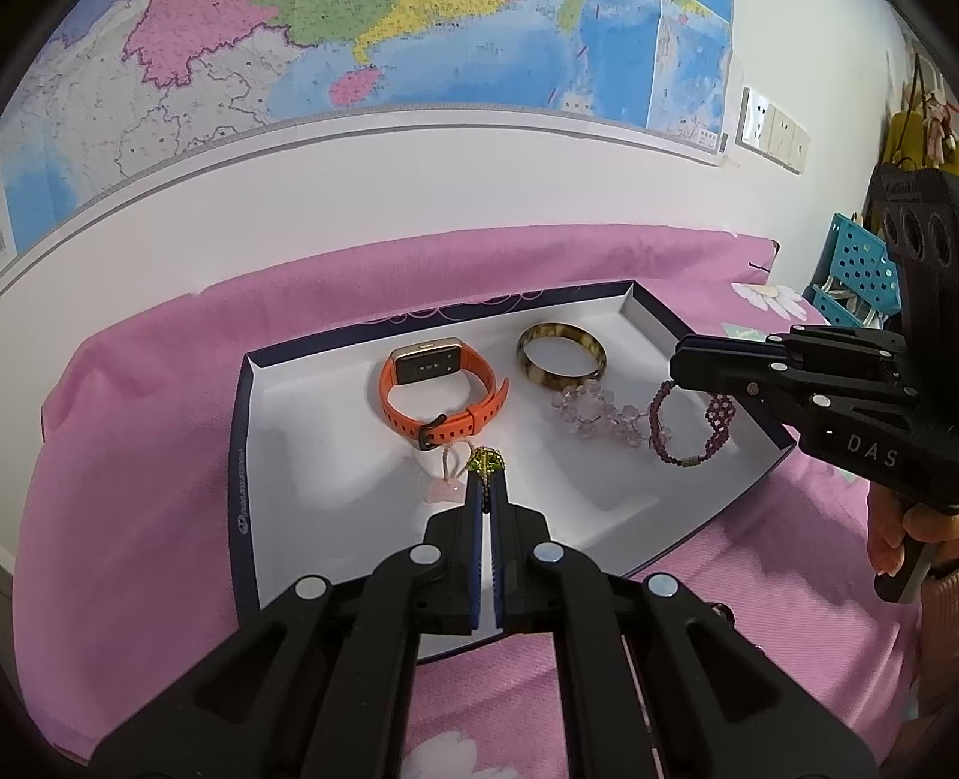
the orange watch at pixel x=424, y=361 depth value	21.6 centimetres
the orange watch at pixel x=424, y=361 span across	6.8 centimetres
